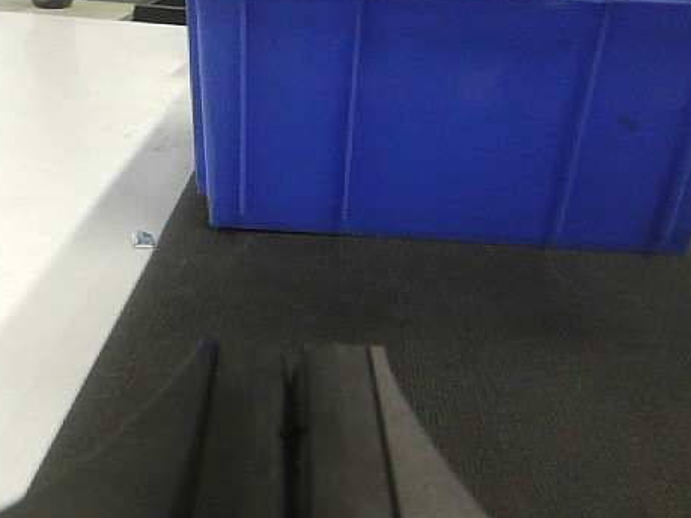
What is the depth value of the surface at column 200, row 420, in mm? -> 92 mm
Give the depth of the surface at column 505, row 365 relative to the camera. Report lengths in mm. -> 379 mm
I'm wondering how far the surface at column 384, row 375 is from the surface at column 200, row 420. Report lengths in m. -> 0.028 m
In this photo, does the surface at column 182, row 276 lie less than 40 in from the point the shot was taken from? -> yep
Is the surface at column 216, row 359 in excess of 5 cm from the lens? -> yep
